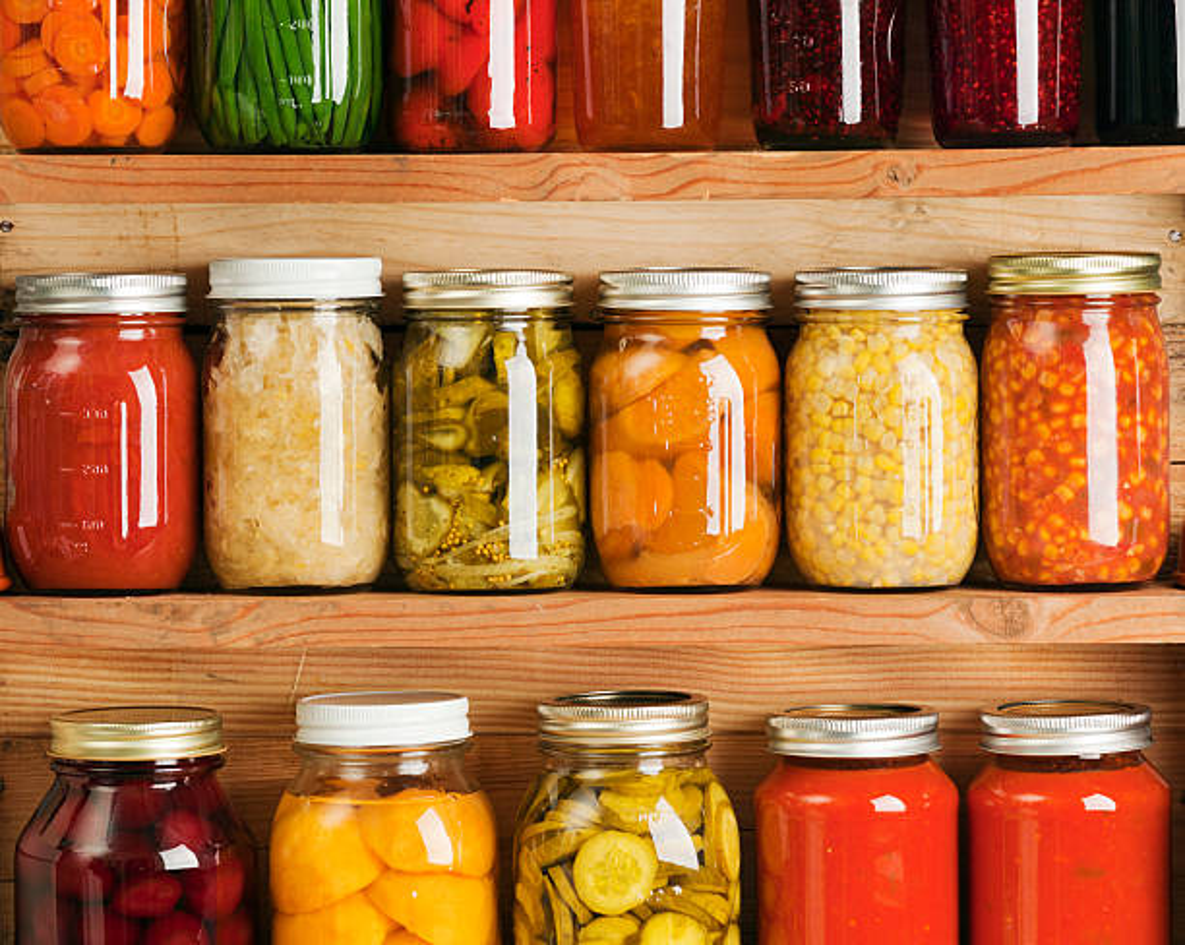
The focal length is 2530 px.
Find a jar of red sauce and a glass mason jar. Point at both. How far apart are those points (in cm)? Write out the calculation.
Jar of red sauce: pixel (1075, 421), depth ~ 101.7 cm
Glass mason jar: pixel (297, 423), depth ~ 102.4 cm
Offset in the image plane ~ 31.4 cm
Depth offset = 102.4 - 101.7 = 0.7 cm
Straight-line distance = sqrt(offset in the image plane**2 + depth offset**2) = sqrt(31.4**2 + 0.7**2) = 31.4 cm
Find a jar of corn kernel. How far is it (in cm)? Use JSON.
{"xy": [880, 428], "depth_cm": 101.7}
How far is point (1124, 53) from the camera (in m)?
1.035
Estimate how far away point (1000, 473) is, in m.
1.035
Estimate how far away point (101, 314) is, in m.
1.032
